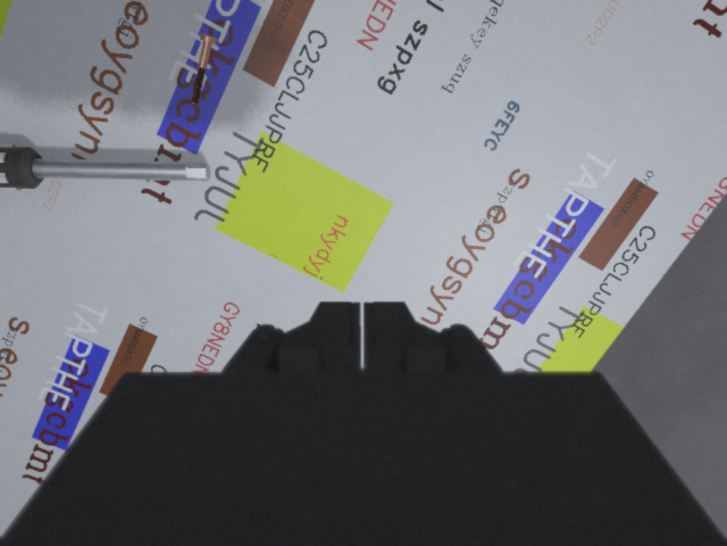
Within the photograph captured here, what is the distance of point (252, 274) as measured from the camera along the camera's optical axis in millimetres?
293

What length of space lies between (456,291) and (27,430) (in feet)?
0.870

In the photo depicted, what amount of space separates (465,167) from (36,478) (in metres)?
0.316

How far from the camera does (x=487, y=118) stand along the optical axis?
10.62 inches

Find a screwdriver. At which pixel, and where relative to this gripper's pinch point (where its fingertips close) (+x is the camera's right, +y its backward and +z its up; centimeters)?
[35,167], offset (-15.5, -10.4, 6.8)

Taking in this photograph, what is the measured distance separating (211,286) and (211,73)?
10.9 cm

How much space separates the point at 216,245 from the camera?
0.287m

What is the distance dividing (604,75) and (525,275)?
10.8 centimetres

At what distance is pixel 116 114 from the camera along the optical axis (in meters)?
0.264

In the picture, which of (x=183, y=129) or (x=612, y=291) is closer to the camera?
(x=183, y=129)

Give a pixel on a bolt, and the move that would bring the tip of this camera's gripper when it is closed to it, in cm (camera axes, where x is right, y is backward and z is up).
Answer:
[202, 66], offset (-7.5, -10.0, 11.5)

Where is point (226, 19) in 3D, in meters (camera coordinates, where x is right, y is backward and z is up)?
(-0.064, -0.251, 0.118)

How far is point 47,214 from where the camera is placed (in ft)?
0.914

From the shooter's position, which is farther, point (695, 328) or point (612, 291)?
point (695, 328)

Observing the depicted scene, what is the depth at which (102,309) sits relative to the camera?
29.7 centimetres

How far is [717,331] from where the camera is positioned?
19.91 inches

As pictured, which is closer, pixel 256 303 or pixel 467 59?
pixel 467 59

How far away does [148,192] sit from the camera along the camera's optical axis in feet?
0.908

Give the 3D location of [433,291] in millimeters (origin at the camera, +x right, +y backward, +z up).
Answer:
(39, -300, -10)
